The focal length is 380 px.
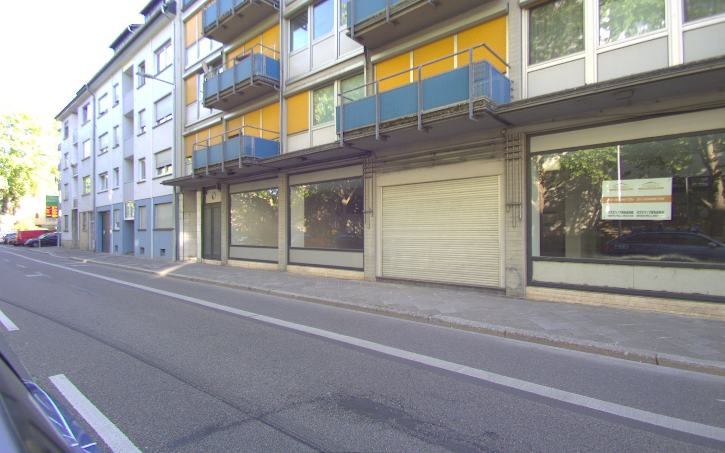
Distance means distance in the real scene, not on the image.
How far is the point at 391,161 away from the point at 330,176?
2.27m

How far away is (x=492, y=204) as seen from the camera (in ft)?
27.3

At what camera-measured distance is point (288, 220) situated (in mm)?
13079

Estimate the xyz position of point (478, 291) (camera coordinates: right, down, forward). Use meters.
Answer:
(2.74, 1.45, 8.46)

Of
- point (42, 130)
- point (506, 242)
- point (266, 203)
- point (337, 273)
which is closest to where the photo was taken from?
point (506, 242)

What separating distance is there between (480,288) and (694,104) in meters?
4.86

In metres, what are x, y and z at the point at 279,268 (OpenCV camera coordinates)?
(-2.71, 1.46, 13.21)

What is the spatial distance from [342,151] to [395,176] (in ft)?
5.45

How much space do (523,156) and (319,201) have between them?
1307 centimetres

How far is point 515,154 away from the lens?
7.82 metres

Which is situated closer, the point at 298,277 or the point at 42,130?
the point at 298,277

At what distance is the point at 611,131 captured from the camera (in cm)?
685

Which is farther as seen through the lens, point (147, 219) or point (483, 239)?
point (147, 219)

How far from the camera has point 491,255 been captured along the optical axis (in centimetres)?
835

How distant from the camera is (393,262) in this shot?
10.1 meters

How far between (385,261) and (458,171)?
121 inches

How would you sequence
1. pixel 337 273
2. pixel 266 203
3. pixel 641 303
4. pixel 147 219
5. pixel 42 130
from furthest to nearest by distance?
pixel 42 130, pixel 147 219, pixel 266 203, pixel 337 273, pixel 641 303

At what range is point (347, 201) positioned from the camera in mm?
21328

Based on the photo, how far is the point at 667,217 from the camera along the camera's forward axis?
251 inches

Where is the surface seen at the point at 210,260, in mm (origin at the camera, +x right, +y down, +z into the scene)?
(-6452, 1500, 16551)

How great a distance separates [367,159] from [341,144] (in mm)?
1455

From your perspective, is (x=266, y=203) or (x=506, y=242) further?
(x=266, y=203)

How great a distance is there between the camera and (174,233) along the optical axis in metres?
18.5
